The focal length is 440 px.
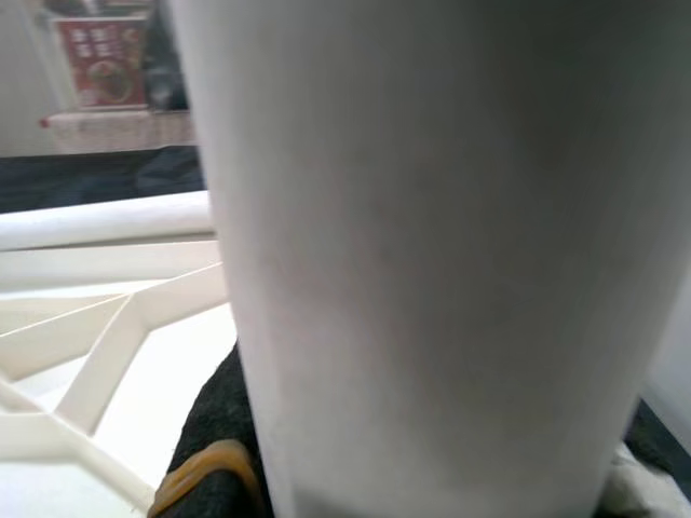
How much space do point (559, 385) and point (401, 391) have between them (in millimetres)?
20

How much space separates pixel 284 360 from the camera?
0.188ft

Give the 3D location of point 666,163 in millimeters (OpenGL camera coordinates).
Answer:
(32, 9, -44)

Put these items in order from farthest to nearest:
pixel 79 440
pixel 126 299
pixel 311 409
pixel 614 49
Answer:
pixel 126 299
pixel 79 440
pixel 311 409
pixel 614 49

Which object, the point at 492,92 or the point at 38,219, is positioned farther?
the point at 38,219

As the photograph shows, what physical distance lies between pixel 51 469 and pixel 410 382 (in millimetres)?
222

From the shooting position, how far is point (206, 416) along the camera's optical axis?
6.7cm

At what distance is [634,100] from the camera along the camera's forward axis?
0.132ft

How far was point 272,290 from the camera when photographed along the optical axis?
0.05 metres

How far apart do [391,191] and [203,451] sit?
47mm

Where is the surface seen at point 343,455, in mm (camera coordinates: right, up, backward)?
(-1, -27, -60)

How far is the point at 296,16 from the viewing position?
0.04m

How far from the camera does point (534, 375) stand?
0.171 feet

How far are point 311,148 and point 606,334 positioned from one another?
41 mm

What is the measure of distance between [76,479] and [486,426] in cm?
21.1

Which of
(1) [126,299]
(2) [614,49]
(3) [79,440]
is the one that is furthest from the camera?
(1) [126,299]

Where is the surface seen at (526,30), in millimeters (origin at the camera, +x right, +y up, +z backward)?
(15, 19, -37)

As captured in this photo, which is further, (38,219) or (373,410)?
(38,219)

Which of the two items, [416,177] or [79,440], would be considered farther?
[79,440]

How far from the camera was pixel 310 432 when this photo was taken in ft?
0.20

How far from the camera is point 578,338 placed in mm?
51

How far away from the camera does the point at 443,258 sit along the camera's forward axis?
46 millimetres
